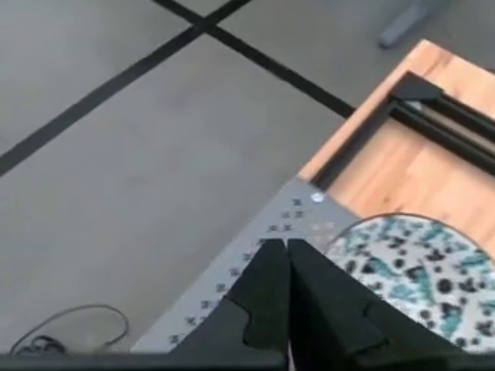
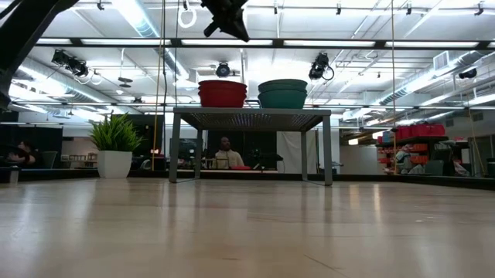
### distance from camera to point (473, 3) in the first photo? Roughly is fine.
about 2.3m

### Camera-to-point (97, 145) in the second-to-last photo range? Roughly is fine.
about 1.6m

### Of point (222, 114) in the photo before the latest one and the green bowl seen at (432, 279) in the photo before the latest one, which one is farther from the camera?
point (222, 114) in the photo before the latest one

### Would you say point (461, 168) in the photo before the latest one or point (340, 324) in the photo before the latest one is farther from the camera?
point (461, 168) in the photo before the latest one

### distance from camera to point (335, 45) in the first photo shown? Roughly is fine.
about 2.0m

